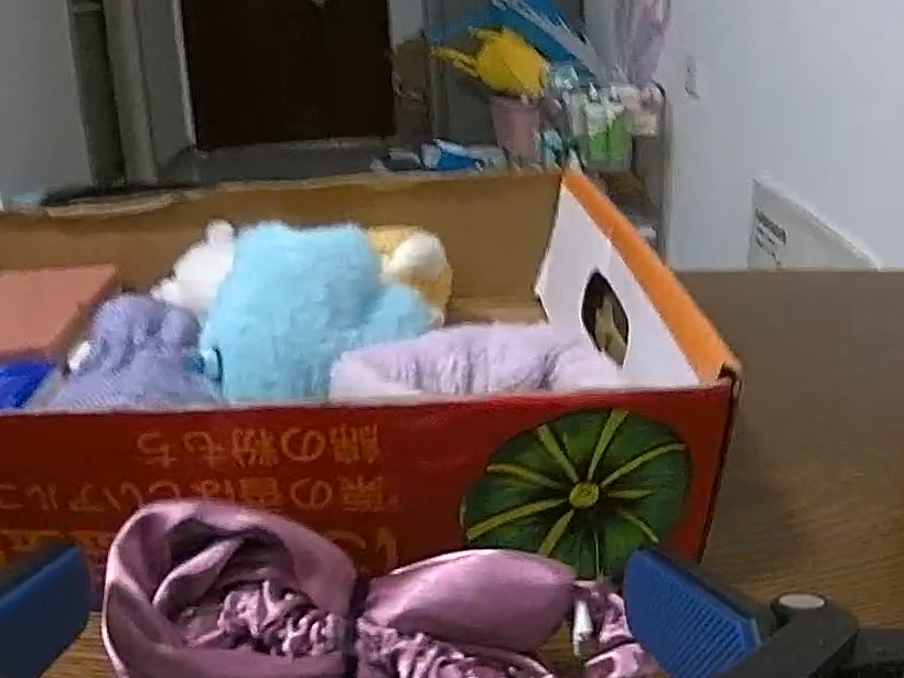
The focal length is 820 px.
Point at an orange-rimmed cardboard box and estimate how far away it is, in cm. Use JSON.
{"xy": [581, 477], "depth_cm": 19.4}
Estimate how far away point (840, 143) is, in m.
0.955
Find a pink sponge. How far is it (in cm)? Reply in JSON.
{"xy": [30, 313], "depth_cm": 36.2}
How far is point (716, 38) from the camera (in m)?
1.384
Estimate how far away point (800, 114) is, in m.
1.075
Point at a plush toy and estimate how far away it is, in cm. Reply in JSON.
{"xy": [300, 299], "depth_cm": 27.6}
